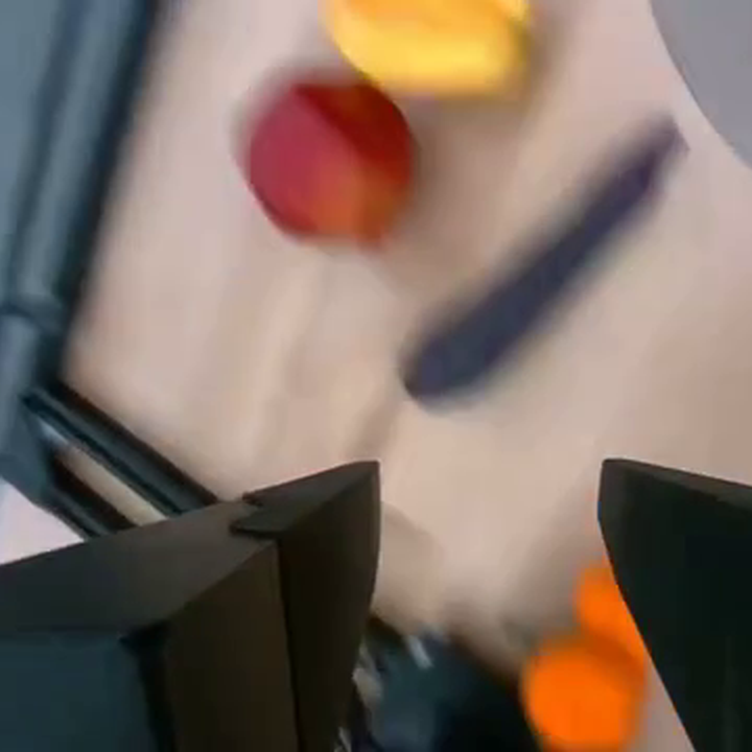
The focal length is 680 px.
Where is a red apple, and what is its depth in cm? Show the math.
Location: (326, 166)
Edge pixels: (247, 149), (413, 167)
Size in pixels = √((413 − 247)² + (167 − 149)²) = 167 px
Actual size ≈ 8.4 cm
Distance from the camera = focal length × actual size / size in pixels = 680 × 8.4 / 167 = 34.2 cm
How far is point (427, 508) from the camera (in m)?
0.385
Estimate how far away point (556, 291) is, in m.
0.332
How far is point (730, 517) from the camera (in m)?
0.070
